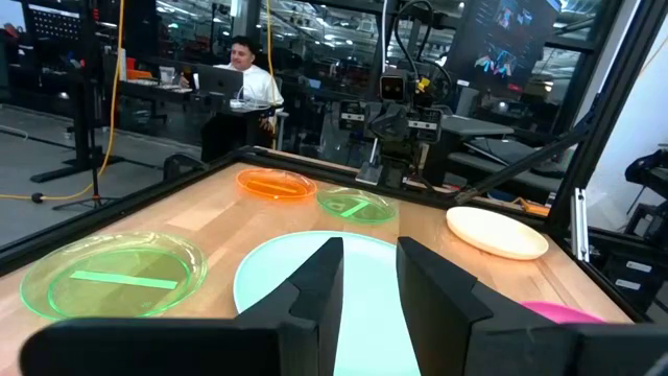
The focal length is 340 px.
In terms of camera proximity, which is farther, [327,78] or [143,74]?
[327,78]

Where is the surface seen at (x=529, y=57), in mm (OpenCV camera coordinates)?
(708, -491, 1231)

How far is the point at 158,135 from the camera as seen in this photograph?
350.1 centimetres

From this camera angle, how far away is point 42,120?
11.225 ft

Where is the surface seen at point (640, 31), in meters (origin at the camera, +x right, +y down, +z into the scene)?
(0.525, -0.277, 0.580)

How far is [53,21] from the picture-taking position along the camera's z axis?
181.0 cm

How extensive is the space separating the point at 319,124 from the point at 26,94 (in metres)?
2.96

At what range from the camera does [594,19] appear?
9.056 ft

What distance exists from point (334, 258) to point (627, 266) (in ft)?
2.86

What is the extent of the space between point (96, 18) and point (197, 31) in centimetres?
139.7

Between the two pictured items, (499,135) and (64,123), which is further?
(64,123)

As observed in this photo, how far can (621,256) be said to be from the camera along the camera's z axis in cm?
69.2

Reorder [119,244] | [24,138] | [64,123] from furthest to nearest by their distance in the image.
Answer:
[64,123] → [24,138] → [119,244]

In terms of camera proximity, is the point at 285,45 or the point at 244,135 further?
the point at 285,45

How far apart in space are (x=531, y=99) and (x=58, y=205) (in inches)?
149.51

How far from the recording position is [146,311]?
1.022ft

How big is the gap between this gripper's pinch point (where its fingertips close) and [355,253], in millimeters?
379

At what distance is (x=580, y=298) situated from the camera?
0.49 meters

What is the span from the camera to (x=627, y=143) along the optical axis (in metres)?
2.60

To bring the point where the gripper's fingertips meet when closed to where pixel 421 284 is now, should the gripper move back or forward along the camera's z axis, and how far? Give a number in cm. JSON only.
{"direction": "back", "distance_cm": 2.9}

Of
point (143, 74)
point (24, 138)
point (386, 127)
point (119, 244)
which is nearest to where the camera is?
point (119, 244)

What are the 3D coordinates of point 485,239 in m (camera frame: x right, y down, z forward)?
(0.268, 0.087, 0.606)

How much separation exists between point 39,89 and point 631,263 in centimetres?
459.2

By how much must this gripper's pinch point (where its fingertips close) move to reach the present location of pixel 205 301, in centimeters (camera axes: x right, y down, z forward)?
(-14.4, 9.2, 23.0)

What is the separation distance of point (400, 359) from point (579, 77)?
11.478 feet

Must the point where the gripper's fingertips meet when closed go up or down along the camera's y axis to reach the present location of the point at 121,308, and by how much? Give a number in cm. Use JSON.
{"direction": "down", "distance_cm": 8.9}

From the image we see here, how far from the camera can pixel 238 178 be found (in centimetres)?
67.2
